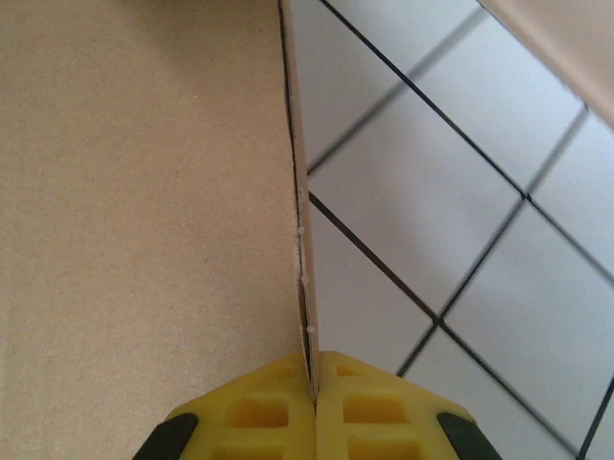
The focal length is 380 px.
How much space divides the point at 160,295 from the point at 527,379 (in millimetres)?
184

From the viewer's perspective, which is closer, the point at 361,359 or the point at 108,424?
the point at 108,424

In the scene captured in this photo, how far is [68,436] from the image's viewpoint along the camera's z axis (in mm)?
128

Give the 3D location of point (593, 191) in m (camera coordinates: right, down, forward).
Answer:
(0.185, -0.028, 0.241)

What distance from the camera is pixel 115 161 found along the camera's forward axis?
150 millimetres

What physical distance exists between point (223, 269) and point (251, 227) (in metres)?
0.020

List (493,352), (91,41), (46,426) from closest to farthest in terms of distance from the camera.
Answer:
1. (46,426)
2. (91,41)
3. (493,352)

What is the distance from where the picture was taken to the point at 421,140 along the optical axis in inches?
8.57

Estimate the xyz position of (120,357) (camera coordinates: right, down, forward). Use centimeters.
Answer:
(-6.7, 4.5, 13.5)

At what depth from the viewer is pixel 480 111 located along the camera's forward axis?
23.5 cm

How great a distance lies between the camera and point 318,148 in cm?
20.0

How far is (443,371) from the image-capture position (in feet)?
0.604

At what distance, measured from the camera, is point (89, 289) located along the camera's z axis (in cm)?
13.8

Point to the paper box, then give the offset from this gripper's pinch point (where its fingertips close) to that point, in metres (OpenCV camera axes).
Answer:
(144,192), offset (-0.066, -0.051, 0.056)

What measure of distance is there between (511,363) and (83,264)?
20.4 centimetres

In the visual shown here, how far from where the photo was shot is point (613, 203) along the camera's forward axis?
243 millimetres

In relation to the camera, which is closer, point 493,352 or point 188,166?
point 188,166

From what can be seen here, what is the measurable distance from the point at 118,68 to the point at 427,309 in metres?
0.180
